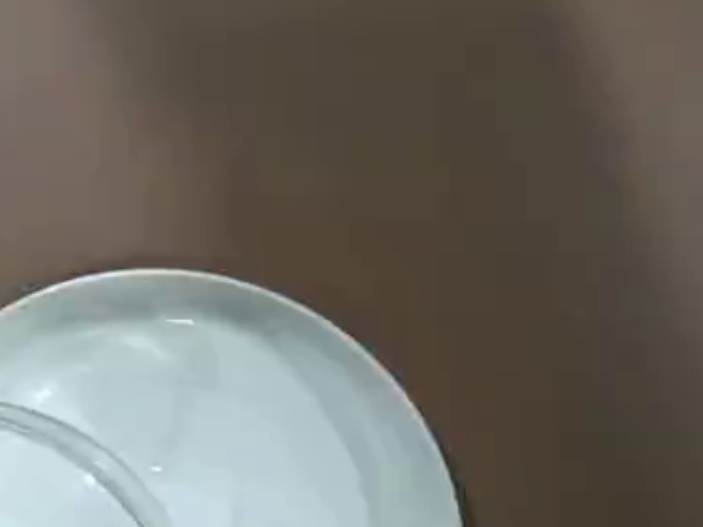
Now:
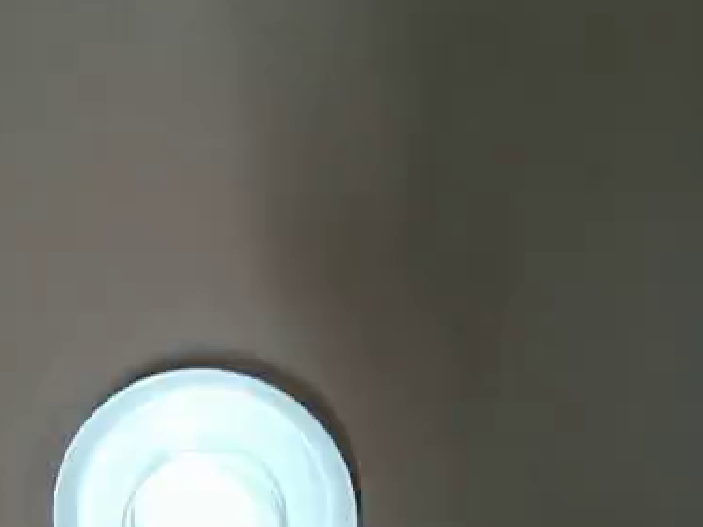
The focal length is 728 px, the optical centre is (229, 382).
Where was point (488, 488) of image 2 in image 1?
[673, 372]
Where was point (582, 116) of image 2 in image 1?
out of view
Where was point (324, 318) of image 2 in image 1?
[284, 131]
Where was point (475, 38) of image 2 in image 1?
out of view
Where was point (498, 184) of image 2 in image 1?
out of view
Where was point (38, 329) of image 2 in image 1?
out of view
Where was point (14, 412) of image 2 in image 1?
out of view
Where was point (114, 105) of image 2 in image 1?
out of view
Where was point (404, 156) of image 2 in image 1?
out of view
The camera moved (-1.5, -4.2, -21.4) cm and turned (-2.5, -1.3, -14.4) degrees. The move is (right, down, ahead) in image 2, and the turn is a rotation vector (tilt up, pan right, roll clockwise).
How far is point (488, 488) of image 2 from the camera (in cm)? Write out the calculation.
Match in image 1: (673, 372)
Lens distortion: small
Without the rotation = (673, 372) rotated by (2.5, 1.3, 14.4) degrees = (687, 454)
Shift in x = 687 - 488 = 199 px
Pixels from centre = 687 - 229 = 458 px
Depth = (focal length * move right - pixels from centre * move ahead) / shift = (728 * (-1.5) - 458 * (-21.4)) / 199 = (-1092 - (-9801.2)) / 199 = 8709.2 / 199 = 43.8 cm
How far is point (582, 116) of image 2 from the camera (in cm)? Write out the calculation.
Match in image 1: out of view, so can't triangulate
Depth ≈ 40.6 cm
